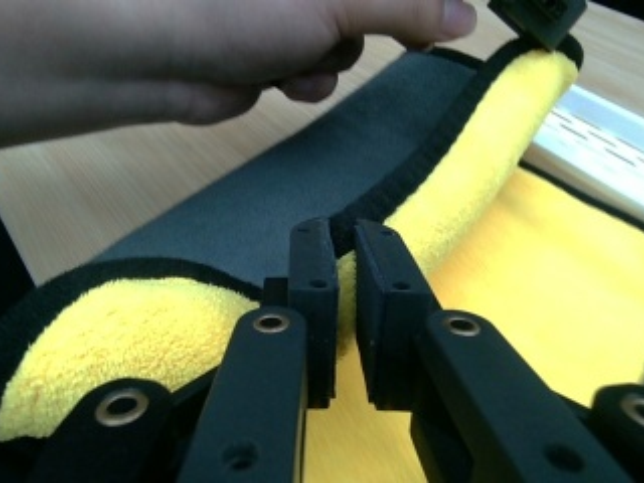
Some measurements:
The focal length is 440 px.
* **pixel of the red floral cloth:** not visible
* **distance between the cloth seen at (486, 192) and the surface at (484, 278):** 63 mm
